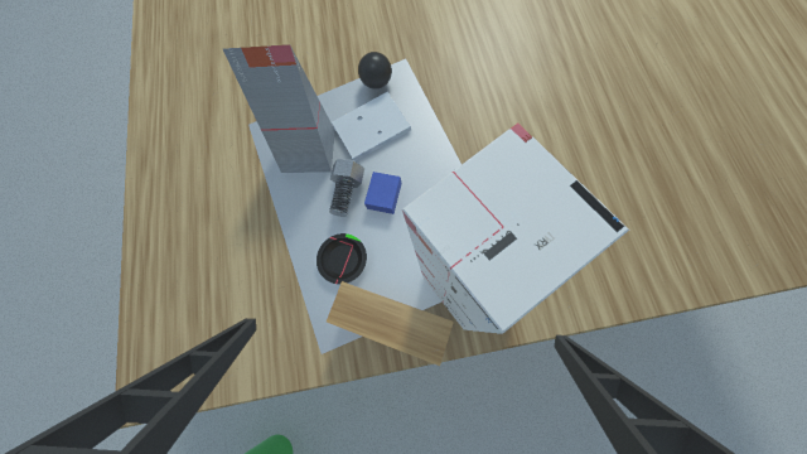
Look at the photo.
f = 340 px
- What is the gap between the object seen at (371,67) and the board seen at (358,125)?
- 0.7 cm
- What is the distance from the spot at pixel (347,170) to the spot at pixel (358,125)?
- 7.2 cm
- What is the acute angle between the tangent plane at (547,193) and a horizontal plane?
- 0°
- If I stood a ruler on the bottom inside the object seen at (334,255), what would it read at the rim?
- 0.7 cm
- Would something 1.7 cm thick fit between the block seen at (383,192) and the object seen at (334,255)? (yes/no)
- yes
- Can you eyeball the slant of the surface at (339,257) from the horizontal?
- 0°
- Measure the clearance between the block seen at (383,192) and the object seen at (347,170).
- 0.9 cm
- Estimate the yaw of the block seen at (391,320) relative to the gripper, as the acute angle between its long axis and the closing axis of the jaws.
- 17°
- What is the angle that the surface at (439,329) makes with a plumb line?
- 90°
